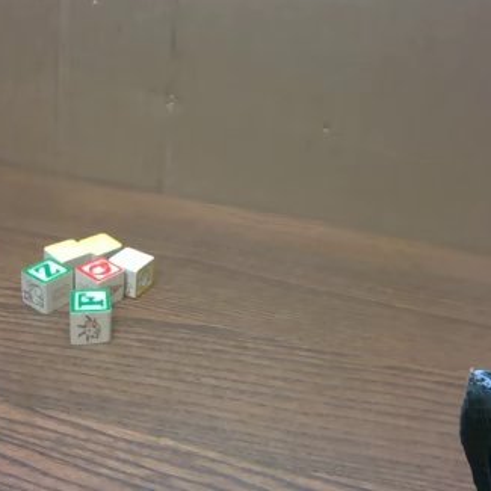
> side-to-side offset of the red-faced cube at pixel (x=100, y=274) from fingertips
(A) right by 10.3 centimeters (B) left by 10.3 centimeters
(B) left by 10.3 centimeters
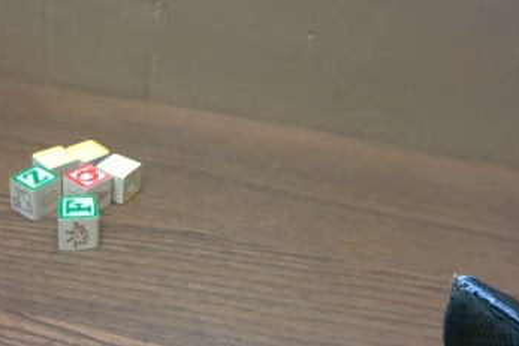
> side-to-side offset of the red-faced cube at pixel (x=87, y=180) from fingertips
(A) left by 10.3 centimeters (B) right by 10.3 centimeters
(A) left by 10.3 centimeters
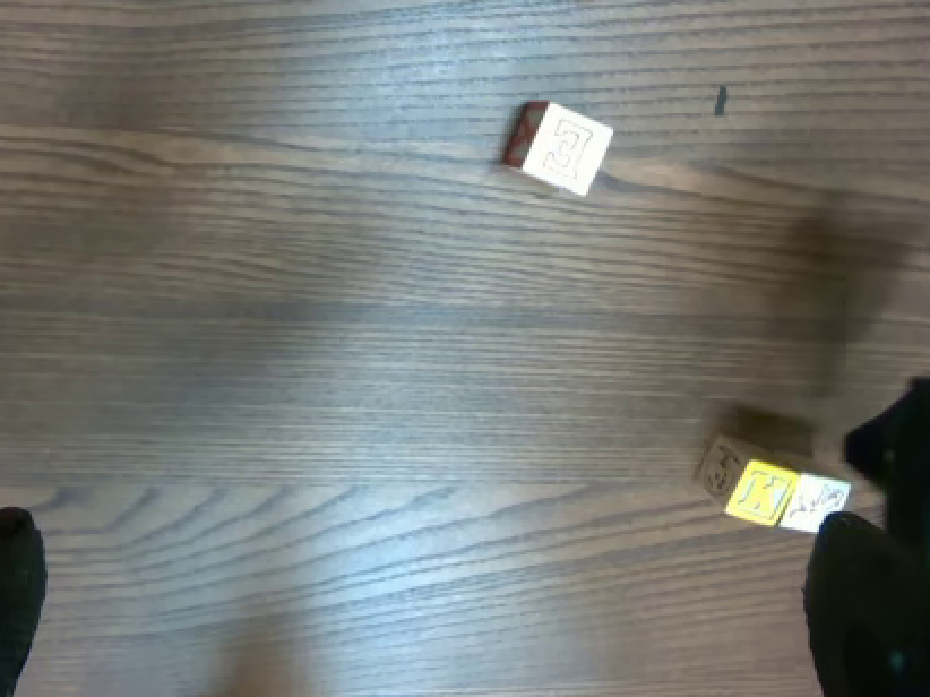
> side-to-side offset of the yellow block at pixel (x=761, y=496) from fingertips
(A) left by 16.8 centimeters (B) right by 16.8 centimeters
(B) right by 16.8 centimeters
